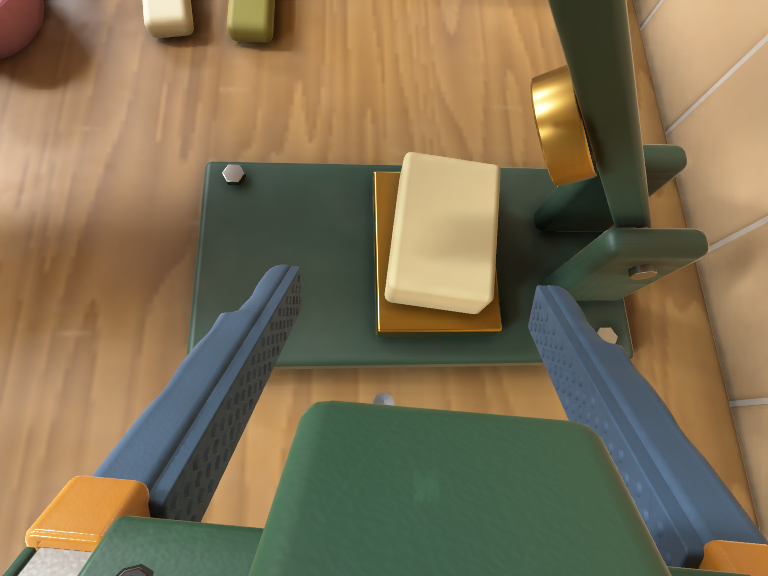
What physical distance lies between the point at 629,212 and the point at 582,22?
122 millimetres

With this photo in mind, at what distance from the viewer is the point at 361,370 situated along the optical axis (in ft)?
0.935

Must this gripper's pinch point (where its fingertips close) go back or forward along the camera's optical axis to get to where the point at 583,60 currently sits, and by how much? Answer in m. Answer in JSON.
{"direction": "back", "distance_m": 0.043}

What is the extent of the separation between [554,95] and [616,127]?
0.88 inches

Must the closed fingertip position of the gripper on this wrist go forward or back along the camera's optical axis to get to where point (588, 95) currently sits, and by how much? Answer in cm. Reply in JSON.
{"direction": "back", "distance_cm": 2.9}

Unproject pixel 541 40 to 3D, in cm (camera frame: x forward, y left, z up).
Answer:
(37.4, -12.4, 19.4)

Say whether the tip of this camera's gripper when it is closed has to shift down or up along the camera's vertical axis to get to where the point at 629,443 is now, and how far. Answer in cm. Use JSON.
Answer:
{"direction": "down", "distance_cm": 2.8}

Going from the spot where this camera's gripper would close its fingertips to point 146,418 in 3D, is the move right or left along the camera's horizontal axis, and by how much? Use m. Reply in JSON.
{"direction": "left", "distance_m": 0.057}

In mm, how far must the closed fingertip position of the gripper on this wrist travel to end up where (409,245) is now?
77

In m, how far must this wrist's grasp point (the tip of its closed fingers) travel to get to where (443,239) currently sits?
0.083

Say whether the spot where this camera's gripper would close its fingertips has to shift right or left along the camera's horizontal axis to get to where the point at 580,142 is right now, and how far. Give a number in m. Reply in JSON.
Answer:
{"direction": "right", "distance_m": 0.052}

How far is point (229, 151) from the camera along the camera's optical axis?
32.2 cm

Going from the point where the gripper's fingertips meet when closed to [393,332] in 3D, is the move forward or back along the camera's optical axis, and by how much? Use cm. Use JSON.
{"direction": "forward", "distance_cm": 9.1}

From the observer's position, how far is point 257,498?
260 millimetres

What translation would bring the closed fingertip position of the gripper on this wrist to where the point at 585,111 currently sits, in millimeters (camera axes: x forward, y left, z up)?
(-21, -51, 58)

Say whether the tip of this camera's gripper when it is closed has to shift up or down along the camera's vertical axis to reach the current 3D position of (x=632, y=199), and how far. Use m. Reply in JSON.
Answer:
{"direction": "up", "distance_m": 0.041}

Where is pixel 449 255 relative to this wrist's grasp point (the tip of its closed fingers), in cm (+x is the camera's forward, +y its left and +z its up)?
(7.3, -2.2, 2.0)

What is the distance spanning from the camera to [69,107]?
32.3 cm

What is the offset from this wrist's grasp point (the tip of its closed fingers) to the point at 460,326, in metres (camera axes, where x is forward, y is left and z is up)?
(0.094, -0.031, -0.018)

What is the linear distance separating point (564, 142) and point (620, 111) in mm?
18
